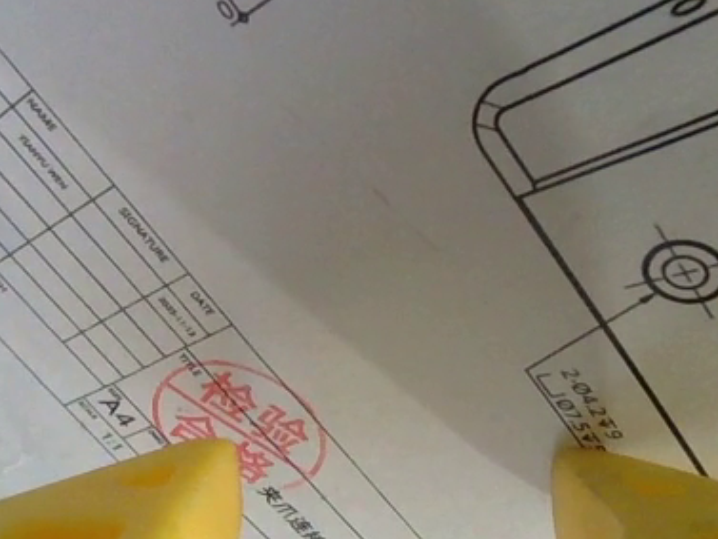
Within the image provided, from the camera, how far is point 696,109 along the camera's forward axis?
58mm

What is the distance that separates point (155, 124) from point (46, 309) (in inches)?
1.81

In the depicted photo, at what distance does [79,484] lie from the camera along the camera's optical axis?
0.080 metres

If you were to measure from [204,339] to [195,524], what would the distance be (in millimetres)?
30

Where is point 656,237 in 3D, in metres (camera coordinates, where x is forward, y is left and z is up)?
(0.067, -0.027, 0.003)

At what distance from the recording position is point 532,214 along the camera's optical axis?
7.0 centimetres

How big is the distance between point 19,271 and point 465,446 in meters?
0.068

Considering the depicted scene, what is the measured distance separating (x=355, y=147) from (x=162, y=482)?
0.132ft

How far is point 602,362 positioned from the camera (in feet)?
0.258

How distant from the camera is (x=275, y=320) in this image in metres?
0.095

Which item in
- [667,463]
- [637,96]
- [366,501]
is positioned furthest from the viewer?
[366,501]

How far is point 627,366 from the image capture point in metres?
0.078

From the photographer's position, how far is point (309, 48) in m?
0.069

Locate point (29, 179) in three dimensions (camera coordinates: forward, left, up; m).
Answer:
(0.097, 0.042, 0.012)

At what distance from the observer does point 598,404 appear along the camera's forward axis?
3.26 inches

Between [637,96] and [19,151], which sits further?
[19,151]

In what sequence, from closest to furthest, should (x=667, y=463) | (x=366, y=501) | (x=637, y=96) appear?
(x=637, y=96), (x=667, y=463), (x=366, y=501)

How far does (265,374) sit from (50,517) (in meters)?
0.035

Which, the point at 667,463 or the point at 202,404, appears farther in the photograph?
the point at 202,404

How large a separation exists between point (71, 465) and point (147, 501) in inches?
3.00

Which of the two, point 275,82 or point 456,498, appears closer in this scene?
point 275,82

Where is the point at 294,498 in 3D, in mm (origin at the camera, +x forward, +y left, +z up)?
(120, 10, -35)

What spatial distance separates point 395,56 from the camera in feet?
0.215
